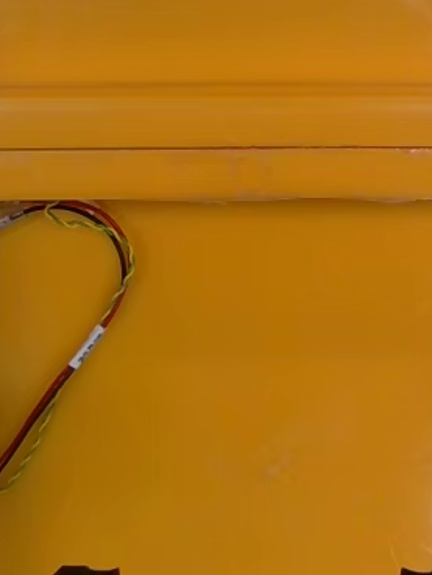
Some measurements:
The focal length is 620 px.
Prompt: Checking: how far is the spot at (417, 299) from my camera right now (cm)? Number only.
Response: 26.5

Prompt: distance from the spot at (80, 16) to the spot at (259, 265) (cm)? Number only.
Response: 12.0

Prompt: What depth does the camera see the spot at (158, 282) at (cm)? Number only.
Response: 26.8

